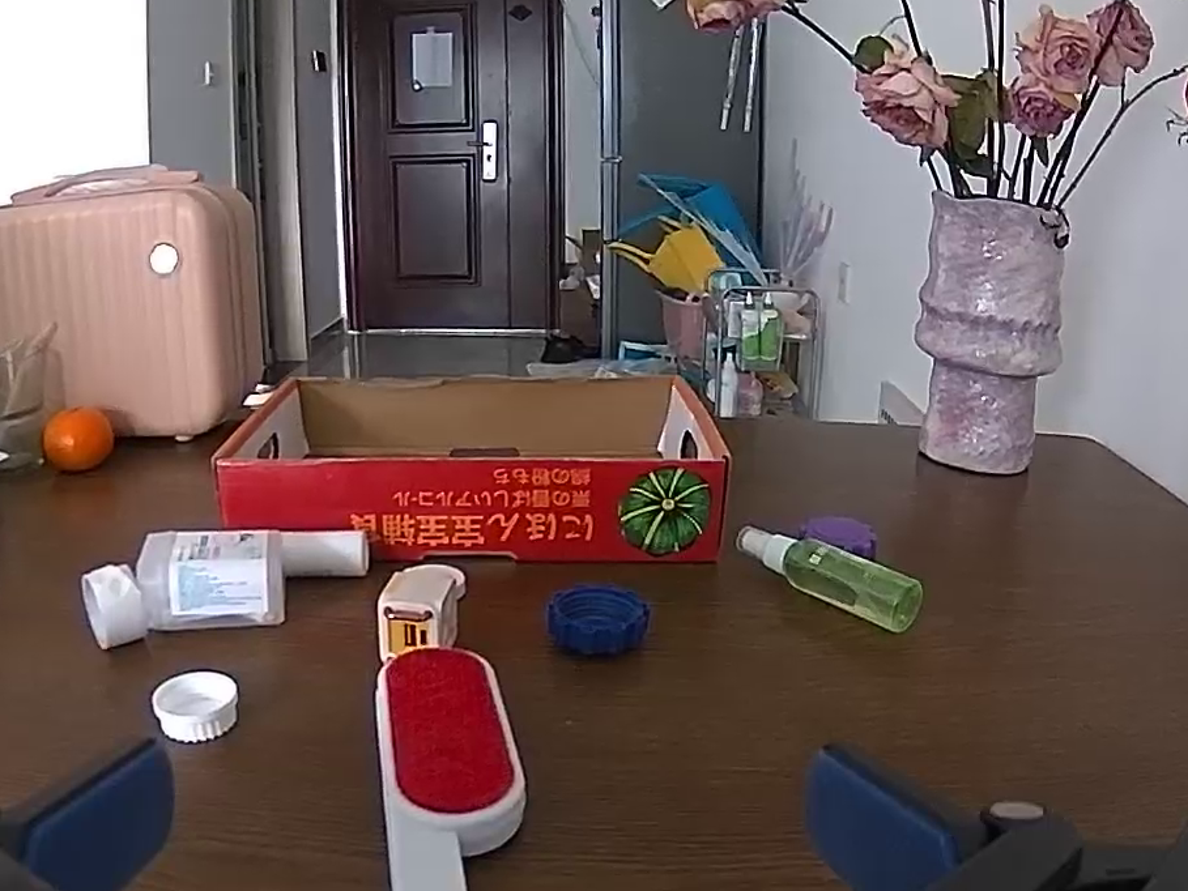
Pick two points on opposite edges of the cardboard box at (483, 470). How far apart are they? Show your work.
Real size ≈ 32.6 cm
Edge pixels: (214, 472), (727, 469)
Size in the image = √((727 − 214)² + (472 − 469)²) = 513 px
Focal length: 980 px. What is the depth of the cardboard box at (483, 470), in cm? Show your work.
Distance = focal length × real size ÷ size in the image = 980 × 32.6 ÷ 513 = 62.3 cm
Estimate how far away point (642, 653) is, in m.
0.52
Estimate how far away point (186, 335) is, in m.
0.84
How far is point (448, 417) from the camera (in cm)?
82.6
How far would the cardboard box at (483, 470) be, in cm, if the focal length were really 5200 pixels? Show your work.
Distance = focal length × real size ÷ size in the image = 5200 × 32.6 ÷ 513 = 330.4 cm
